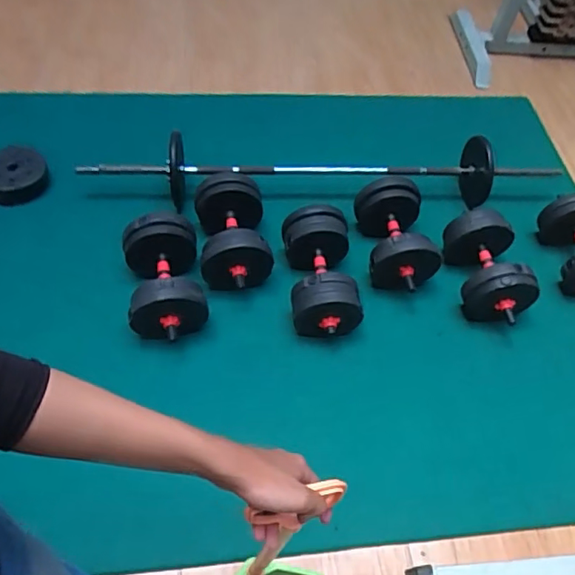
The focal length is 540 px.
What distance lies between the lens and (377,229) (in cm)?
159.0

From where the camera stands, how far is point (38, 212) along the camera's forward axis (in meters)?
1.585

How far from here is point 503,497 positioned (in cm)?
133.4

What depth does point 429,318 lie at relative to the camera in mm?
1501

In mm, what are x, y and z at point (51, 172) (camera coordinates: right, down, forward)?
(-697, -339, 1594)

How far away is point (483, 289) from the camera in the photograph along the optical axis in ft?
4.508

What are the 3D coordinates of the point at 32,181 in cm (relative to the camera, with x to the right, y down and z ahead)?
(-74.0, -30.8, 156.9)

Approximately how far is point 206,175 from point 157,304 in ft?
1.575

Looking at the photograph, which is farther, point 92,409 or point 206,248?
point 206,248

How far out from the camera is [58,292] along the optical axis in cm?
162.4

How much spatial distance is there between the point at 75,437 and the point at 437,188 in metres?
1.484

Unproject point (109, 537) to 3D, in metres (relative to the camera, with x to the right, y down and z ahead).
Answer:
(-0.357, 0.501, 1.072)

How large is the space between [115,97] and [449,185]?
117.4cm

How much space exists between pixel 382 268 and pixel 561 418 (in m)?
0.598

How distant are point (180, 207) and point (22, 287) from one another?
0.557 metres

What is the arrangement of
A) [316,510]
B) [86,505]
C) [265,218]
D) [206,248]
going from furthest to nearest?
1. [265,218]
2. [206,248]
3. [86,505]
4. [316,510]

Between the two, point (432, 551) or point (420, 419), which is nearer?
point (432, 551)

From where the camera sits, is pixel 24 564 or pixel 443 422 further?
pixel 443 422

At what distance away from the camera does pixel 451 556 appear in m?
1.174

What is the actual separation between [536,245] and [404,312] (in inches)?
19.85

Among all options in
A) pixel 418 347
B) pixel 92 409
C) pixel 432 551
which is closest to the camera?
pixel 92 409

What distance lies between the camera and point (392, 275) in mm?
1448

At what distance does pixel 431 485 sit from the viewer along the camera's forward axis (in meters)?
1.406
